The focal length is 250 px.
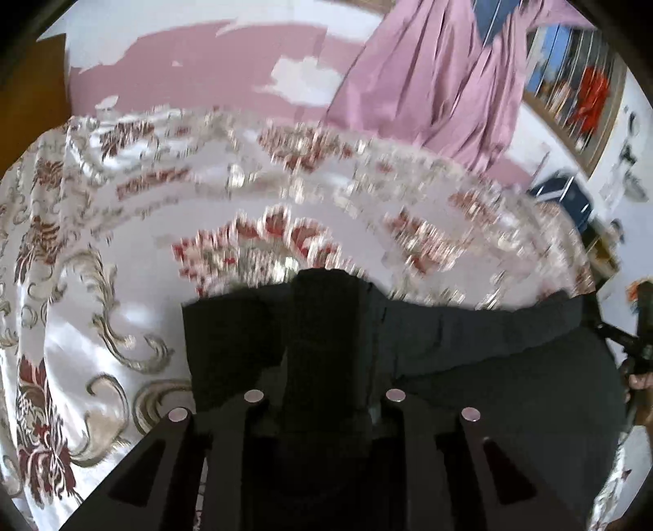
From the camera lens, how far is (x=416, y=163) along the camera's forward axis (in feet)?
1.824

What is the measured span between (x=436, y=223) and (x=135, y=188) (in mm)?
565

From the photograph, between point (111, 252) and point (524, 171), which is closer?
point (111, 252)

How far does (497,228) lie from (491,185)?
0.434m

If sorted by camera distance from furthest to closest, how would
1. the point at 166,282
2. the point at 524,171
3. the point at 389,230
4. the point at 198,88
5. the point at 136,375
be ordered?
the point at 524,171 > the point at 198,88 > the point at 389,230 > the point at 166,282 > the point at 136,375

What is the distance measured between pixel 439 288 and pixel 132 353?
0.361 meters

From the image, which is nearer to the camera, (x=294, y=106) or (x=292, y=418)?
(x=292, y=418)

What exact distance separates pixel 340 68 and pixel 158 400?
34.72 inches

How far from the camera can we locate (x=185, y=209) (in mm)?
210

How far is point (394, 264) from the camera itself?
0.947 ft

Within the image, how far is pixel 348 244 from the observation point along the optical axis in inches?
10.36

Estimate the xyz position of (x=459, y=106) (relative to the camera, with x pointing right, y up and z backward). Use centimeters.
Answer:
(45.3, 58.9, -58.9)

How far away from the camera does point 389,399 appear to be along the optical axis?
0.081 m

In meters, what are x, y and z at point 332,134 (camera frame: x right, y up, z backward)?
(0.022, 0.337, -0.495)

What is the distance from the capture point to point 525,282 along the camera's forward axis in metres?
0.320

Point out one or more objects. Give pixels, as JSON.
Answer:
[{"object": "large black garment", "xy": [469, 367]}, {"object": "glossy white spread", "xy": [102, 253]}]

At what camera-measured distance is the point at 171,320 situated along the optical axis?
0.480 feet

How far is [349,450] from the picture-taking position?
0.065 meters
